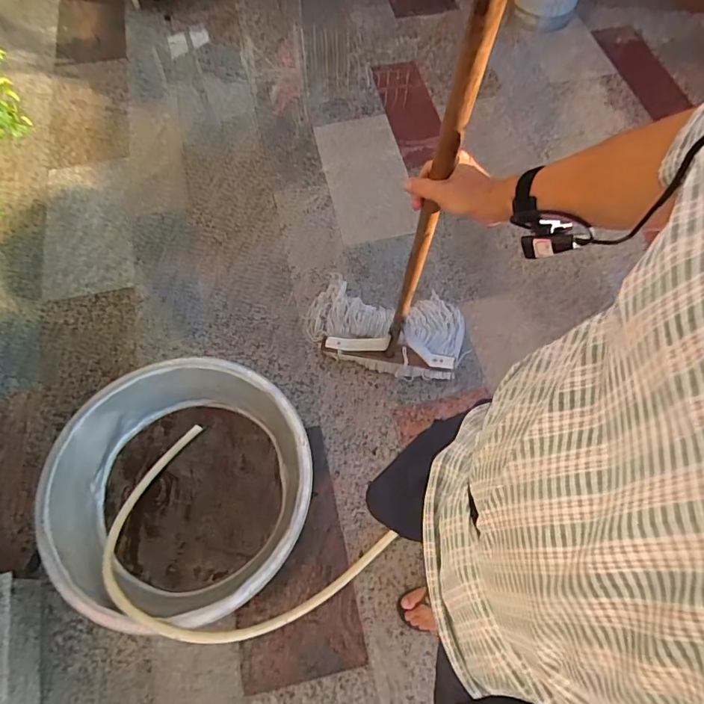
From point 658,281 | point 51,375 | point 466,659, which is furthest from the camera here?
point 51,375

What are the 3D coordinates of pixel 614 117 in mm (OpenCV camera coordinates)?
(1062, -947, 2010)

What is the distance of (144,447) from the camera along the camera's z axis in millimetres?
1396

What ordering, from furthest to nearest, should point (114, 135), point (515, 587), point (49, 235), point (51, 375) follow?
point (114, 135) → point (49, 235) → point (51, 375) → point (515, 587)

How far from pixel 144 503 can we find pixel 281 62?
193.8 centimetres

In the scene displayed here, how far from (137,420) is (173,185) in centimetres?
86.9

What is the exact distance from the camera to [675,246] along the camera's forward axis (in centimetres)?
23.1

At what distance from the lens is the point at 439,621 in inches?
19.18

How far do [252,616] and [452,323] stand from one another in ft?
3.195

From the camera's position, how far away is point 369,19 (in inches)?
87.88

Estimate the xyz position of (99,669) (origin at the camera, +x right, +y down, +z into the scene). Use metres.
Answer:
(-0.591, 0.743, 1.162)

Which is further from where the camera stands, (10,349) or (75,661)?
(10,349)

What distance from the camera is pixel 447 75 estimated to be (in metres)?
2.032

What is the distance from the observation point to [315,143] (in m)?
1.880

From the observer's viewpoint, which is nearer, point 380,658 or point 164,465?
point 380,658

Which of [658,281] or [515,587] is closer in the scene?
[658,281]

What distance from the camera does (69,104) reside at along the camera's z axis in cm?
196.1

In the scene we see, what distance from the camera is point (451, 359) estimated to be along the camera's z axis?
143.7 centimetres

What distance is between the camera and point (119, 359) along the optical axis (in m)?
1.492

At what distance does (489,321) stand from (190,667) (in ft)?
4.071

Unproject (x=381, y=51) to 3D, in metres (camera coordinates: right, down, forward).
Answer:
(0.137, -1.390, 2.303)

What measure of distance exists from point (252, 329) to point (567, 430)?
52.50 inches

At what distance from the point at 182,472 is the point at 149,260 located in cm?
72.1
